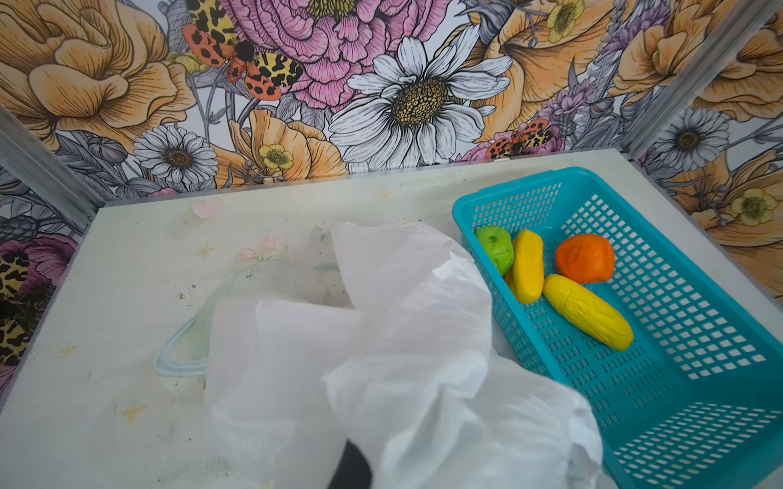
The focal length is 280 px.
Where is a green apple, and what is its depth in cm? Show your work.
Pixel: (493, 236)
Endpoints: (486, 226), (511, 264)
Size in the image = sqrt((511 - 486)**2 + (264 - 226)**2) = 45 px
Actual size ~ 6.4 cm
Distance = focal length * actual size / size in the image = 280 * 6.4 / 45 = 39.8 cm
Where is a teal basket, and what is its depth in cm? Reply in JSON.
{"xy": [683, 396], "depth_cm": 35.8}
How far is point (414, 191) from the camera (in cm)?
56.0
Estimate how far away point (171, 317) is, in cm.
40.1
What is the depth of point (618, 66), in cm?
53.1
